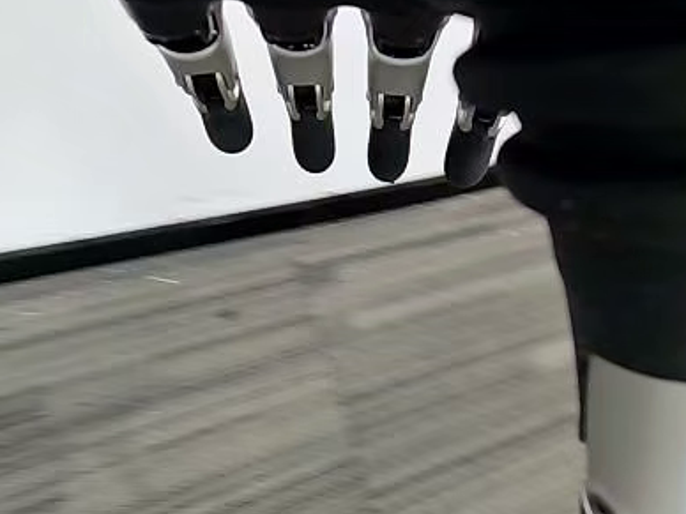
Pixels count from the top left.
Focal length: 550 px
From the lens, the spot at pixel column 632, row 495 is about 7 centimetres away.
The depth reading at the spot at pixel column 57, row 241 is 57 centimetres.
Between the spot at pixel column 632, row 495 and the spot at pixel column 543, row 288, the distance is 66 centimetres.
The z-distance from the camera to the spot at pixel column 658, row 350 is 6 centimetres.
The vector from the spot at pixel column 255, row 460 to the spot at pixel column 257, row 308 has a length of 16 centimetres.
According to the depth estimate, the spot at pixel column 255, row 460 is 54 centimetres from the camera.
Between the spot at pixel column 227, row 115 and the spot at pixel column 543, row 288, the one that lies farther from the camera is the spot at pixel column 543, row 288.
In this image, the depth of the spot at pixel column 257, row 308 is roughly 61 centimetres.
